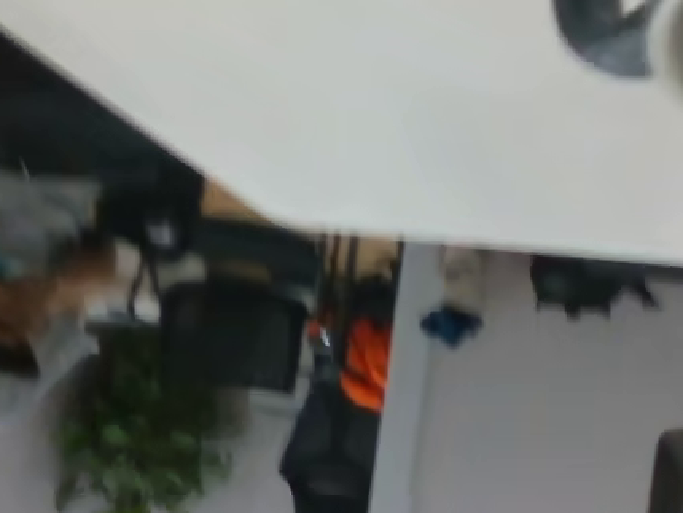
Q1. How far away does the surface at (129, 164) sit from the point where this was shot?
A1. 1.40 metres

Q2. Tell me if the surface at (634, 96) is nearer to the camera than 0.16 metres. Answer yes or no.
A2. no

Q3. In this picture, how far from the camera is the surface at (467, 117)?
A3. 0.40 metres

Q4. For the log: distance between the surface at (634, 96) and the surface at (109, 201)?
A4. 1.27 metres

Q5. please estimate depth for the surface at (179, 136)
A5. 0.49 metres

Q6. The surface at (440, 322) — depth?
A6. 1.40 metres

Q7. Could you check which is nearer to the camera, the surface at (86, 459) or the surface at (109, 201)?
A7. the surface at (109, 201)

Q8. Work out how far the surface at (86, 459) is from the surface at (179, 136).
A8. 3.94 metres

